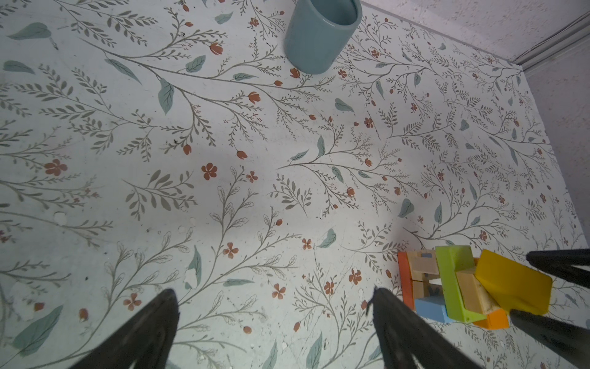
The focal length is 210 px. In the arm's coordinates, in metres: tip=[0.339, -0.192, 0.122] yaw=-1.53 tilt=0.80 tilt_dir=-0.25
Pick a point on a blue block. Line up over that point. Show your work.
Blue block: at (431, 308)
Spot straight below the gripper: (240, 274)
Offset right in the picture: about 0.182 m
Offset up in the picture: about -0.031 m
Picture right, in the arm's axes = (cos(yaw), sin(yaw)) = (cos(-1.53), sin(-1.53)) = (0.041, -0.999)
Picture up, in the arm's axes = (-sin(yaw), cos(yaw)) = (0.999, 0.041)
Move = offset right * picture right + offset up * picture up = 0.182 * (0.041, -0.999) + (-0.031) * (0.999, 0.041) = (-0.024, -0.183) m
New position = tip + move = (0.339, -0.192) + (-0.024, -0.183) = (0.315, -0.375) m
Length of the move = sqrt((-0.024)^2 + (-0.183)^2) = 0.185 m
Lined up already (within 0.02 m)? 0.185 >= 0.02, so no
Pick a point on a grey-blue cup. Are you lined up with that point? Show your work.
Grey-blue cup: at (324, 21)
Spot straight below the gripper: (240, 274)
Offset right in the picture: about 0.069 m
Offset up in the picture: about 0.241 m
Picture right, in the arm's axes = (cos(yaw), sin(yaw)) = (cos(-1.53), sin(-1.53)) = (0.041, -0.999)
Picture up, in the arm's axes = (-sin(yaw), cos(yaw)) = (0.999, 0.041)
Move = offset right * picture right + offset up * picture up = 0.069 * (0.041, -0.999) + 0.241 * (0.999, 0.041) = (0.244, -0.059) m
New position = tip + move = (0.339, -0.192) + (0.244, -0.059) = (0.583, -0.251) m
Length of the move = sqrt(0.244^2 + (-0.059)^2) = 0.251 m
Lined up (within 0.02 m)? 0.251 >= 0.02, so no
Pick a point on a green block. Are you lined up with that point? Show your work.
Green block: at (453, 256)
Spot straight below the gripper: (240, 274)
Offset right in the picture: about 0.188 m
Offset up in the picture: about 0.014 m
Picture right, in the arm's axes = (cos(yaw), sin(yaw)) = (cos(-1.53), sin(-1.53)) = (0.041, -0.999)
Picture up, in the arm's axes = (-sin(yaw), cos(yaw)) = (0.999, 0.041)
Move = offset right * picture right + offset up * picture up = 0.188 * (0.041, -0.999) + 0.014 * (0.999, 0.041) = (0.022, -0.187) m
New position = tip + move = (0.339, -0.192) + (0.022, -0.187) = (0.361, -0.379) m
Length of the move = sqrt(0.022^2 + (-0.187)^2) = 0.188 m
Lined up (within 0.02 m)? 0.188 >= 0.02, so no
